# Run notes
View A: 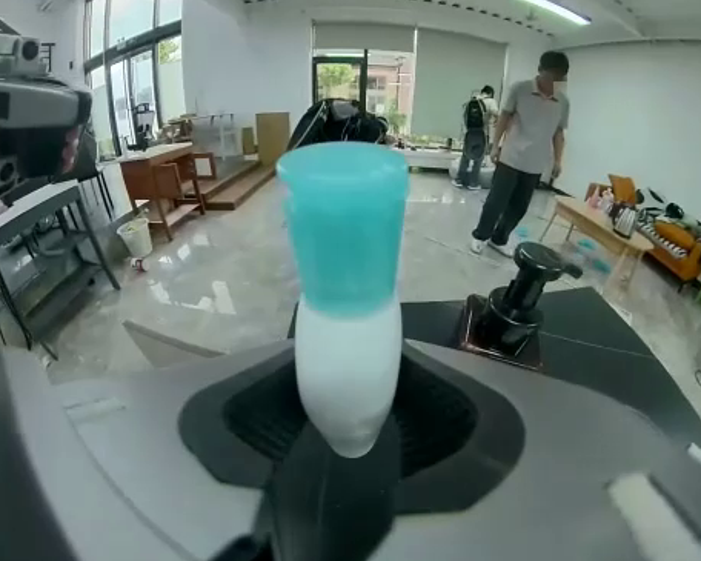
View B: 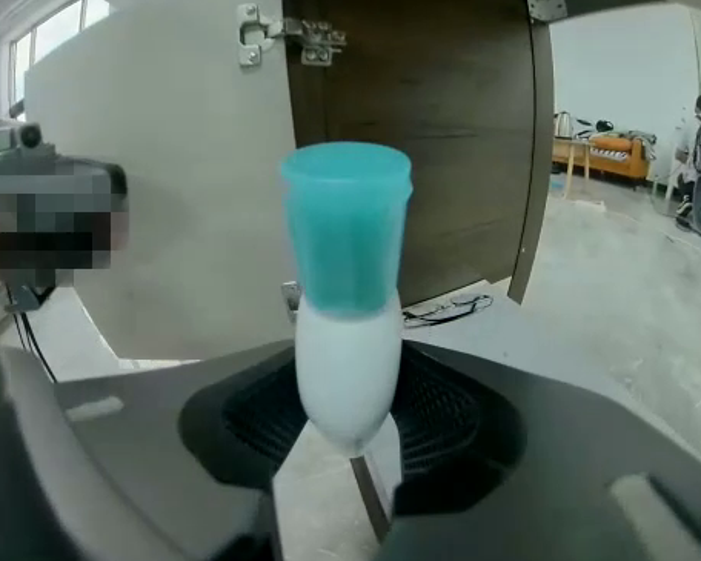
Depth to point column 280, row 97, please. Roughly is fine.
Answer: It's roughly 0.2 m from the lens.
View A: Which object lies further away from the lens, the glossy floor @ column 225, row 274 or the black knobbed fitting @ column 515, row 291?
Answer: It would be the glossy floor.
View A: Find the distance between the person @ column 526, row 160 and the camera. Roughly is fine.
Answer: It's 1.2 m away.
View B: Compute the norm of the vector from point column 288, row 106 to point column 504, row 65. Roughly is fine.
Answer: Somewhere around 0.3 m.
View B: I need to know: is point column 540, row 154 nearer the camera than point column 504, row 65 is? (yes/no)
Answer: no
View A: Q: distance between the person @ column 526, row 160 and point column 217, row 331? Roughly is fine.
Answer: It's about 2.2 m.
